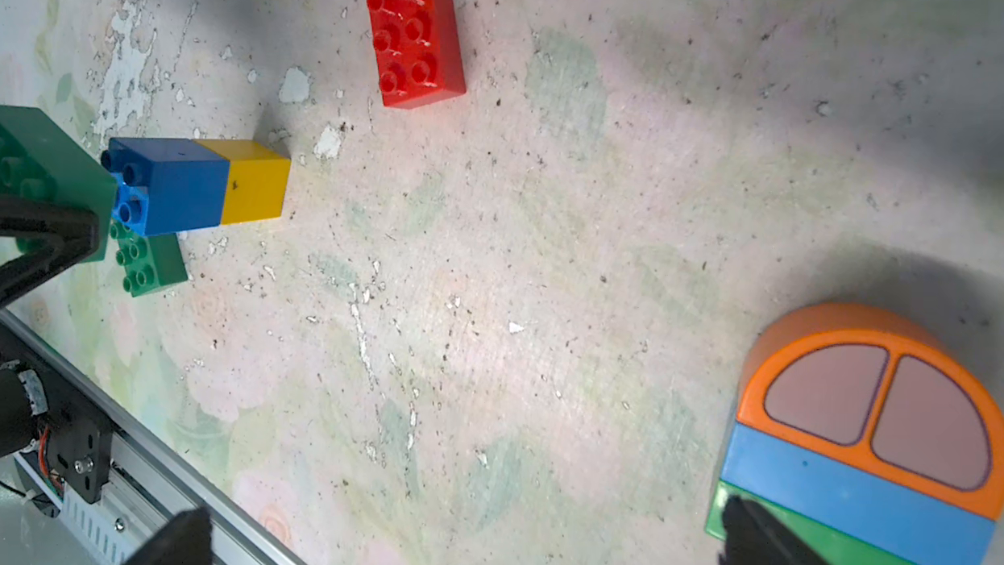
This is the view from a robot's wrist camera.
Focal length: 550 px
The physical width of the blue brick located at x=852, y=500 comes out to 1.8 cm.
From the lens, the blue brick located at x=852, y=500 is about 15.7 cm away.
